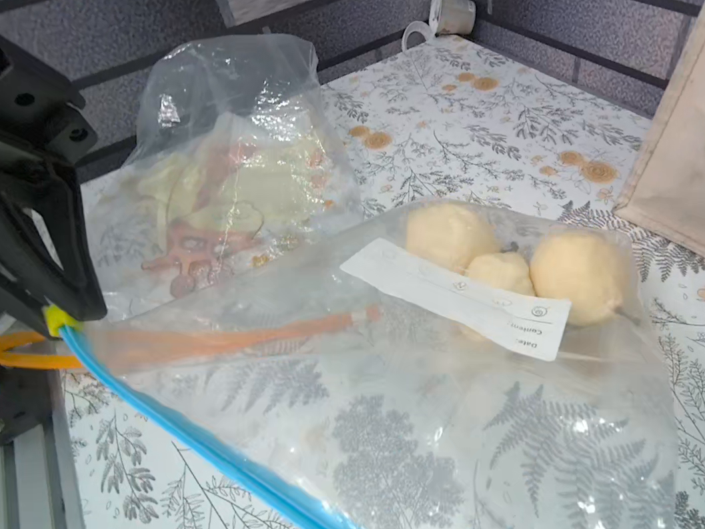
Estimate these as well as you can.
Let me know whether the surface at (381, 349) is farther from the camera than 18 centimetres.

Yes

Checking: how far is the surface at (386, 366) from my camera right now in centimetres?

37.8 centimetres

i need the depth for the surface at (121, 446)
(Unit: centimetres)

38.8 centimetres

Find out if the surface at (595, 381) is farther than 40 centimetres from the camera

No

